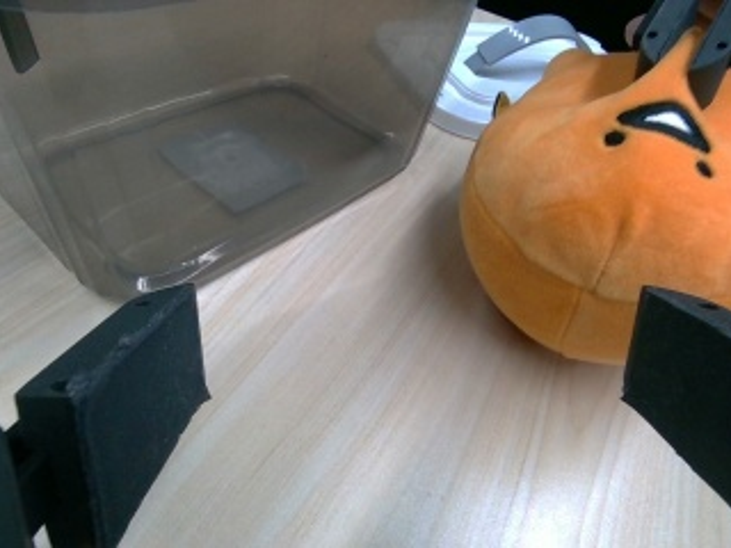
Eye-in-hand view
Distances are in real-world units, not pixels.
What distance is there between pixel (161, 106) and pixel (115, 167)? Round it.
The actual distance between pixel (161, 106) and pixel (115, 167) is close to 2 cm.
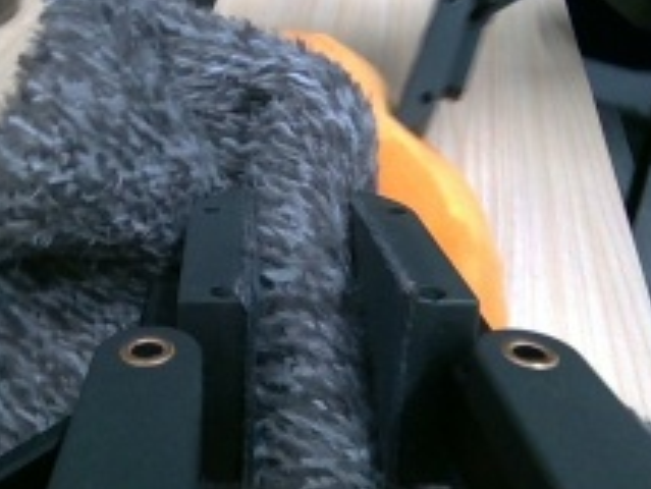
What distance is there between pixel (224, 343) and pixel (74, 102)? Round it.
The actual distance between pixel (224, 343) and pixel (74, 102) is close to 4 cm.
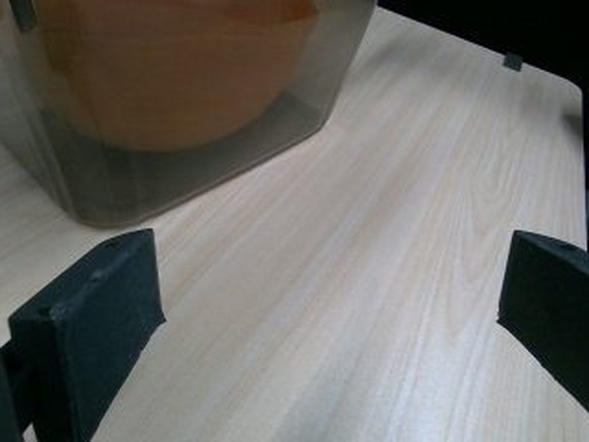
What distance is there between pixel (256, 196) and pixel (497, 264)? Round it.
The actual distance between pixel (256, 196) and pixel (497, 264) is close to 15 cm.
